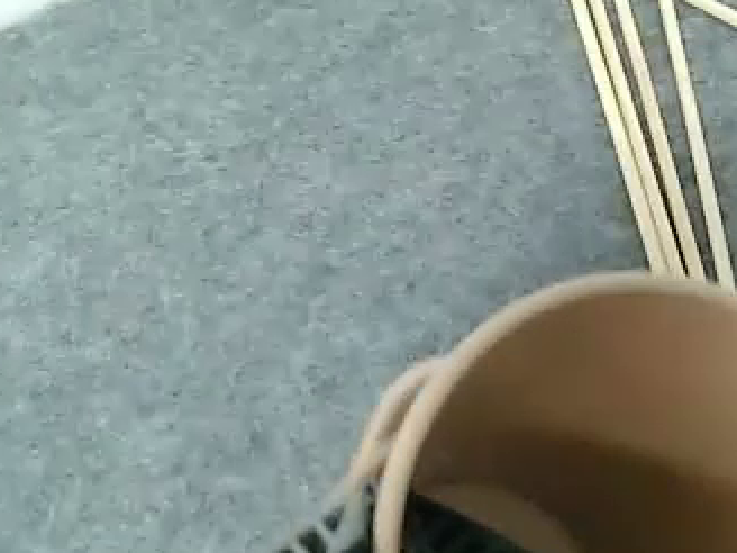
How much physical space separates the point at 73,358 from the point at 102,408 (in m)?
0.02

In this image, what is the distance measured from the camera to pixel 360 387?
0.38 meters

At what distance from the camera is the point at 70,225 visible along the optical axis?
0.40 metres

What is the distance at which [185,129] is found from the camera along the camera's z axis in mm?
409

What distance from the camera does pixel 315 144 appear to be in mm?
403

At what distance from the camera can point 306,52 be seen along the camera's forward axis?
1.359ft

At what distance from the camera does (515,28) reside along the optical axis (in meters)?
0.41

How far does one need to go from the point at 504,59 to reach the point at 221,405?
6.87 inches

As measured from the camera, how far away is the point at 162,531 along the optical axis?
36.4 cm

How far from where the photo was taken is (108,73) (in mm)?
418

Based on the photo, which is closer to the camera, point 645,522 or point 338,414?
point 645,522

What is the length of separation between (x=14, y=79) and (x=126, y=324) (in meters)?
0.11

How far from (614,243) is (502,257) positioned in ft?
0.14

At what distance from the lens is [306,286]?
0.39m

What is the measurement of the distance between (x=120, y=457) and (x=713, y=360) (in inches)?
10.93

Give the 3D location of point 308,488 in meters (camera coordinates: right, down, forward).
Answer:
(-0.021, 0.076, 0.364)

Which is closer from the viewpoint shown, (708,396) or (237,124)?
(708,396)

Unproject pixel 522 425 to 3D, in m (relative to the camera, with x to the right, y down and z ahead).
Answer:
(0.024, 0.023, 0.156)

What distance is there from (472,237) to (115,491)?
0.16 m

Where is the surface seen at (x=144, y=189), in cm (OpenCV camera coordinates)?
(-8.5, -3.3, 40.2)
